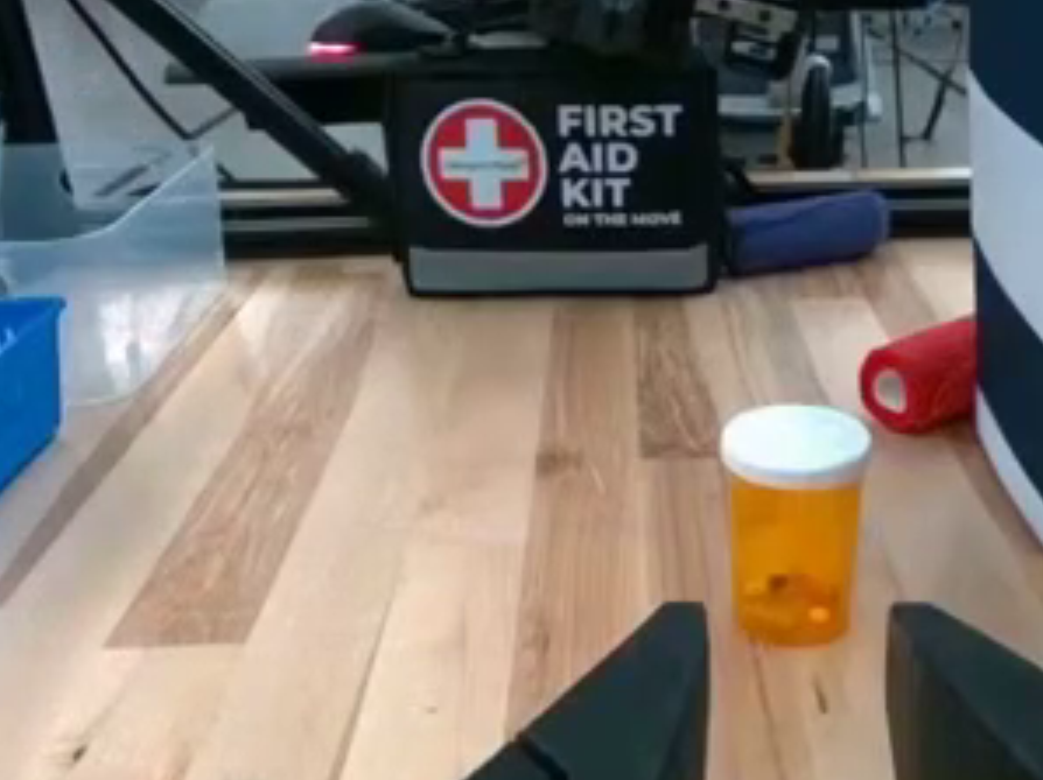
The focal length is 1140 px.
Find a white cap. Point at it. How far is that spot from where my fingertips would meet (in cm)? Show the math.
Where the fingertips would meet: pixel (797, 645), depth ≈ 10.9 cm
White cap: pixel (796, 445), depth ≈ 34.1 cm
Forward = object depth − fingertip depth = 34.1 − 10.9 = 23.2 cm
Right of the fingertips ≈ 2.2 cm
Down from the fingertips ≈ -2.1 cm
Straight-line distance = √(forward² + right² + down²) = √(23.2² + 2.2² + (-2.1)²) = 23.4 cm
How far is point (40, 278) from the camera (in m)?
0.508
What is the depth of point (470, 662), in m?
0.356
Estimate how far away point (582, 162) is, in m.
0.601
